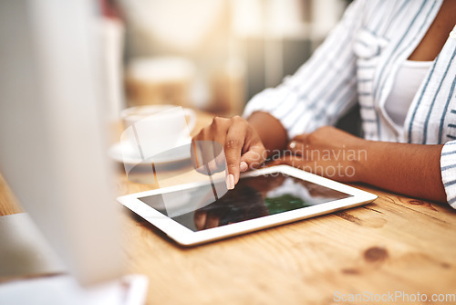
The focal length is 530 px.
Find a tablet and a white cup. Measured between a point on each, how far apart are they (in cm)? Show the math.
Tablet: pixel (242, 204), depth ≈ 59.4 cm
White cup: pixel (155, 130), depth ≈ 79.8 cm
Difference in the image plane ≈ 15.4 cm
Depth difference = 79.8 − 59.4 = 20.4 cm
Distance = √(difference in the image plane² + depth difference²) = √(15.4² + 20.4²) = 25.6 cm
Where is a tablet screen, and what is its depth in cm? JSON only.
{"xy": [242, 201], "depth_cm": 60.3}
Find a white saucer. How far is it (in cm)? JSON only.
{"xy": [156, 159], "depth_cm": 77.6}
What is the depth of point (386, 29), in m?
0.919
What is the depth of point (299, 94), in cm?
102.9
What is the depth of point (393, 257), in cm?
49.1
